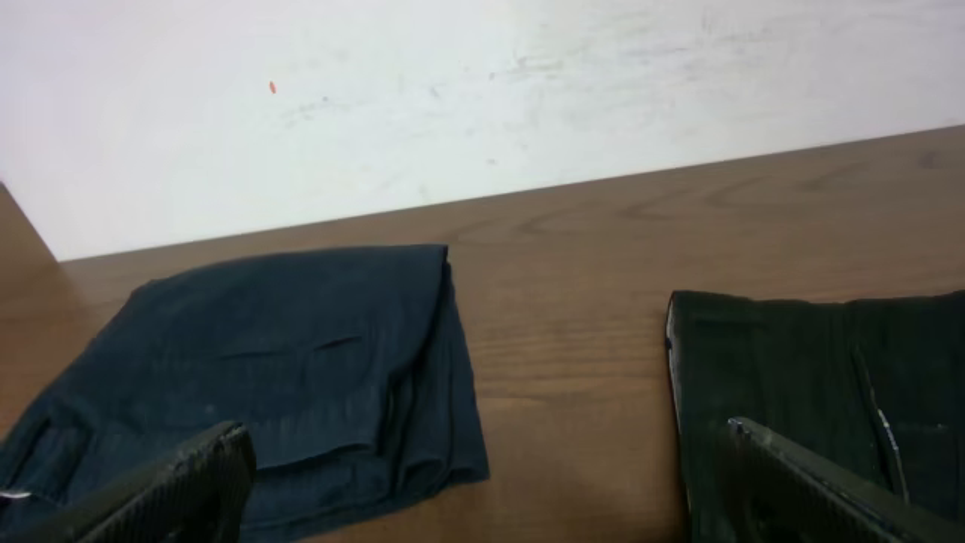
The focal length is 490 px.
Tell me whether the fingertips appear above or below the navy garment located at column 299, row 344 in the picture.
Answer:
below
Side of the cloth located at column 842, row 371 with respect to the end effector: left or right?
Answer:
right
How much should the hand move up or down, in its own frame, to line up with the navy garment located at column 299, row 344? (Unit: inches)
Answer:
down by 4.4
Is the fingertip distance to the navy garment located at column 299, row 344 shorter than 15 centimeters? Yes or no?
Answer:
no
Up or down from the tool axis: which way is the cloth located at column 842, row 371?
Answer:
down
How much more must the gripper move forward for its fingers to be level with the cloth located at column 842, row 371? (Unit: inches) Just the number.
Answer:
6.3
